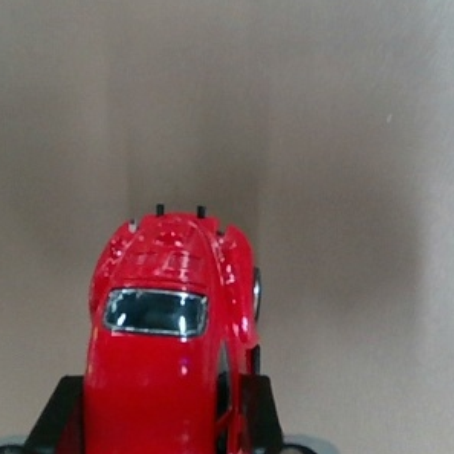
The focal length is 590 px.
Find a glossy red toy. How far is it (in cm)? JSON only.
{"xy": [176, 280], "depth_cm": 13.8}
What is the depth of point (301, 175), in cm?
18.0
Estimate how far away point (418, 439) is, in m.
0.186
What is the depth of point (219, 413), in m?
0.141
